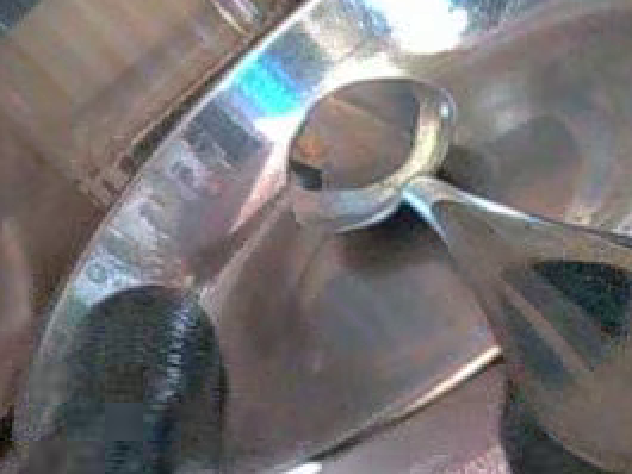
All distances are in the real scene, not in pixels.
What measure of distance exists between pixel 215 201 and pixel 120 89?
71 millimetres

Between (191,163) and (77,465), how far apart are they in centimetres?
16.8

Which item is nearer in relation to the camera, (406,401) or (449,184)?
(406,401)

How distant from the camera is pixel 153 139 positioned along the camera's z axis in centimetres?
27.6

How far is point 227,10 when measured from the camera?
0.940ft

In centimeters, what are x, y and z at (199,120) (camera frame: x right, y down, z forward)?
(-2.9, -2.8, 23.6)

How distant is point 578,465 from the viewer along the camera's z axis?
7.4 centimetres

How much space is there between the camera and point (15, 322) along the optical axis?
0.794 feet

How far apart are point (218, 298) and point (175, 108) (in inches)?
2.93

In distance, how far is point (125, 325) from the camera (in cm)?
9.6

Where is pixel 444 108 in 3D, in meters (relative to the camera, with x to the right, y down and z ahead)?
(0.026, -0.026, 0.199)

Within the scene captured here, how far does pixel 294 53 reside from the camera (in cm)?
23.6

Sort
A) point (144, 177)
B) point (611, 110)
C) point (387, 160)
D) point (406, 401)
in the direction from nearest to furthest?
point (406, 401) → point (611, 110) → point (387, 160) → point (144, 177)

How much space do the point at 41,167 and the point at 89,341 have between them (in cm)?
19.2

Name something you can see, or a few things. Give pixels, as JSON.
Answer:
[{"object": "spoon", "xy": [487, 253]}]

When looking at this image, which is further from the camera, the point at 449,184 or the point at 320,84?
the point at 320,84

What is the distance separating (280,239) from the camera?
225 mm

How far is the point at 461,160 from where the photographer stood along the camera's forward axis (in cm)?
19.8
